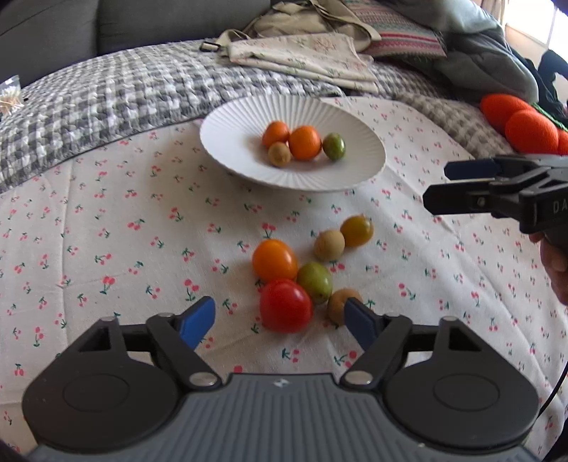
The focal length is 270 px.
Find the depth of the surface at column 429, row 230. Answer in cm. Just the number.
26.2
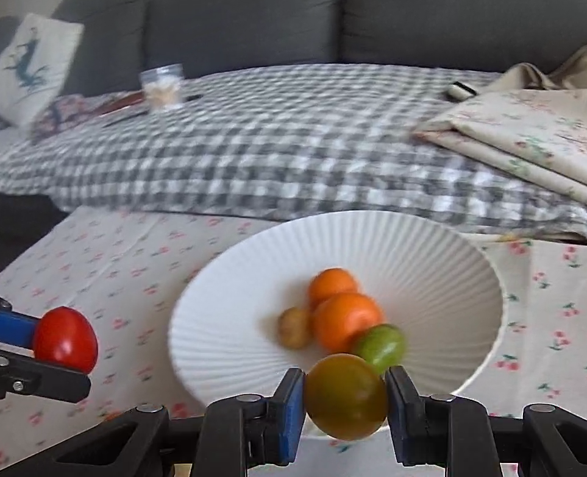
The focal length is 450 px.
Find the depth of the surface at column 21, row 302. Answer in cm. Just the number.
43.4
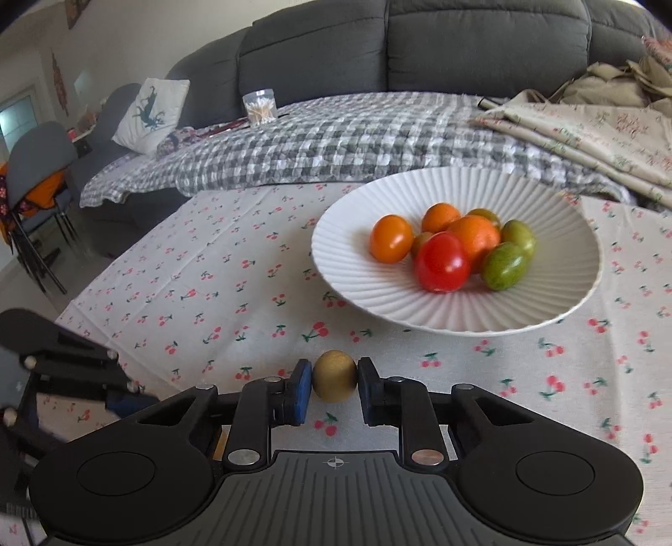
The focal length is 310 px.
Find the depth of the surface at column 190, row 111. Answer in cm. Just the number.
104.9
